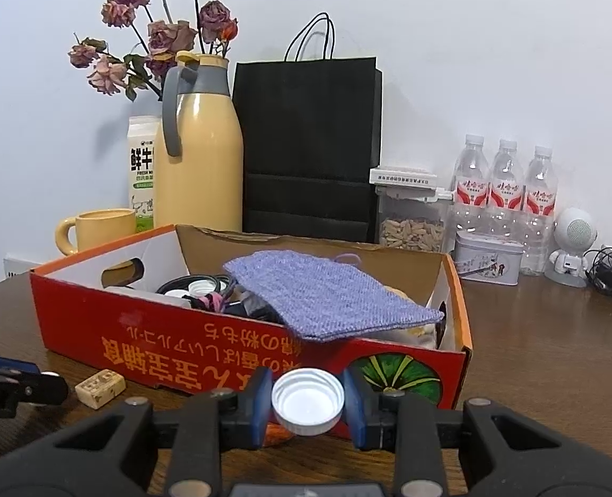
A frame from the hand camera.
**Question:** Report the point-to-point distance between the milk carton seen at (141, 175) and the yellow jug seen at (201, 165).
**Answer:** 18.8 cm

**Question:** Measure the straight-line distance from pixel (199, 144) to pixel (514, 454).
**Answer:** 53.1 cm

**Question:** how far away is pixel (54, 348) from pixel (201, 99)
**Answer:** 38.9 cm

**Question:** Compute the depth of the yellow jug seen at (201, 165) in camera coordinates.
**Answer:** 53.0 cm

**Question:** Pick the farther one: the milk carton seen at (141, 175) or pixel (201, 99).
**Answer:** The milk carton seen at (141, 175)

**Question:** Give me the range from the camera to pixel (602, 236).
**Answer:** 59.7 cm

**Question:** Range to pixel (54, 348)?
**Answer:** 28.0 cm

